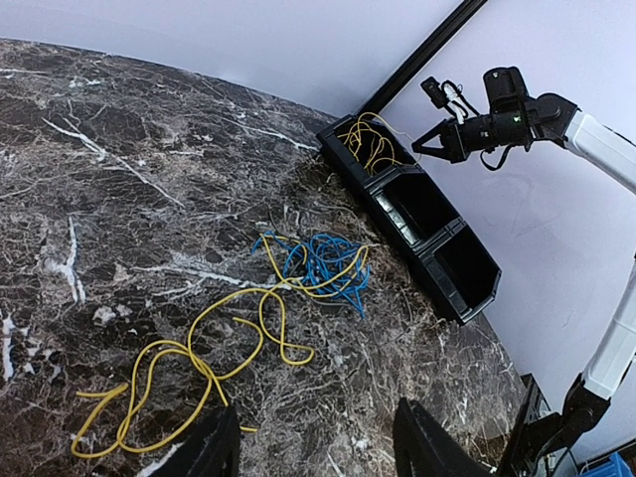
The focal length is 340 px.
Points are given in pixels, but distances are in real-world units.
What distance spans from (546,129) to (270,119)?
428 millimetres

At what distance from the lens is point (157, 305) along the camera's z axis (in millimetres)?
223

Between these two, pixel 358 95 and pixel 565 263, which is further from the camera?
pixel 358 95

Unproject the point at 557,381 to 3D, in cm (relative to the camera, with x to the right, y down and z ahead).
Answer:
(52.6, 29.9, 54.6)

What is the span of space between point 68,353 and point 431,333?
411mm

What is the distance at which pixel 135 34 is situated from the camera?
1.275 ft

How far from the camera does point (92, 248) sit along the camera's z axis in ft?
0.698

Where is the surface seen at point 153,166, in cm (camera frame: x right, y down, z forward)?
(-15.1, -7.1, 30.1)

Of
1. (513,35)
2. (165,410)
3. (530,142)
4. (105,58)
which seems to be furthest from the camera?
(513,35)

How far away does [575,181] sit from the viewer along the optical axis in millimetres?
521

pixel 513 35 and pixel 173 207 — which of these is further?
pixel 513 35

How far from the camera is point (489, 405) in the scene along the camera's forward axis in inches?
16.11

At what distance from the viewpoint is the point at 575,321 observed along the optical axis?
0.527 m

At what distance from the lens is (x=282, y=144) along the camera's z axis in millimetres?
489

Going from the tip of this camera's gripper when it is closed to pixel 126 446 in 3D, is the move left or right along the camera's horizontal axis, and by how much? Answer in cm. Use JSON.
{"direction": "left", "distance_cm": 10.0}

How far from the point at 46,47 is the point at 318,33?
1.501 ft

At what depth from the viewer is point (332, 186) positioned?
0.504m

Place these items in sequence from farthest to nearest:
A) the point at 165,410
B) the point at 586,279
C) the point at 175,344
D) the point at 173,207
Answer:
the point at 586,279
the point at 173,207
the point at 175,344
the point at 165,410

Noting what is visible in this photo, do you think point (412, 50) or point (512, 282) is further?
point (412, 50)

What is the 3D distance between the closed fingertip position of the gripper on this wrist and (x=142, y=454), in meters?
0.136

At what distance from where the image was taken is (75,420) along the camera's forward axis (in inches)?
5.55

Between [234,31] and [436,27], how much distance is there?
48.8 centimetres

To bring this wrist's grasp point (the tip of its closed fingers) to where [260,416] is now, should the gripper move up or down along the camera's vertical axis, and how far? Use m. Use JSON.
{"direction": "down", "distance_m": 0.071}

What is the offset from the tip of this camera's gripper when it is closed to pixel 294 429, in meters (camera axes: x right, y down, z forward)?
(-0.014, 0.087, 0.134)

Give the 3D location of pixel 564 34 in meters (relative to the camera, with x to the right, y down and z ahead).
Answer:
(0.542, -0.436, 0.489)

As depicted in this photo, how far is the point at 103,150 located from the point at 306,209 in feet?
0.802

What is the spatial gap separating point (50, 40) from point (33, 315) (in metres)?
0.399
